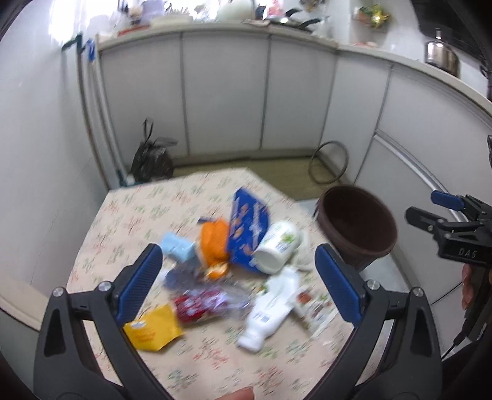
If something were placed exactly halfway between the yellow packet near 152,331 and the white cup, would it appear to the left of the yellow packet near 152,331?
no
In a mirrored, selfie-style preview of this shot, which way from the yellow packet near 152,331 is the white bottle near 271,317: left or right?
left
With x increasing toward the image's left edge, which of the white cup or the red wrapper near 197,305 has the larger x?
the red wrapper
